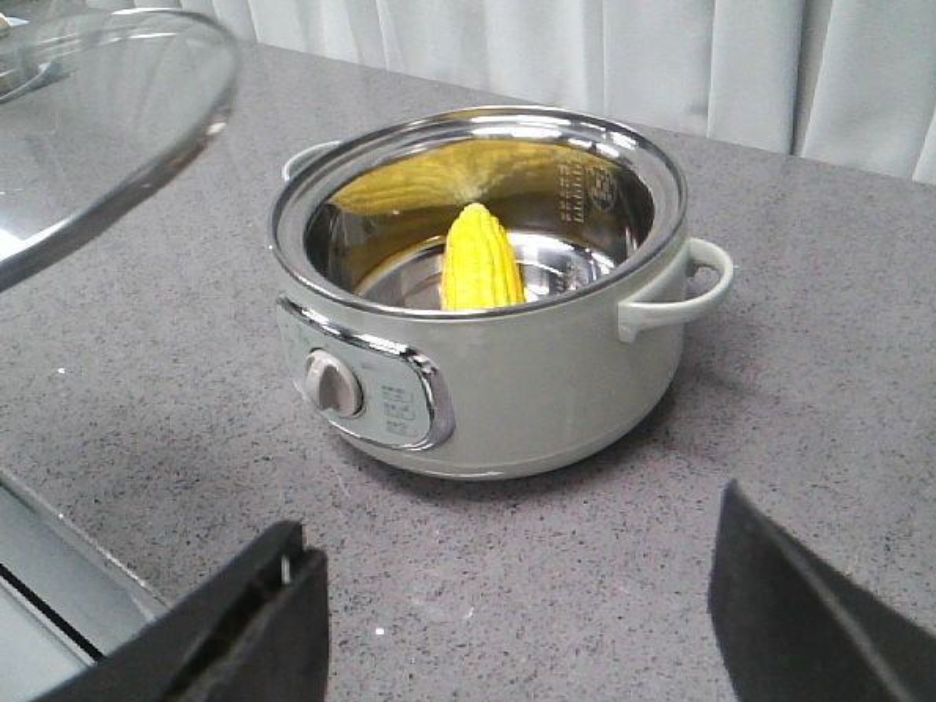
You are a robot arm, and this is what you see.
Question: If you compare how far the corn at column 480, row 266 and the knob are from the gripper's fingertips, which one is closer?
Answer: the knob

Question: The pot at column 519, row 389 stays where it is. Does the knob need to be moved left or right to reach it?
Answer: right

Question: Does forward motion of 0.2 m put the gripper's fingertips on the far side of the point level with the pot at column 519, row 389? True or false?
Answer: false

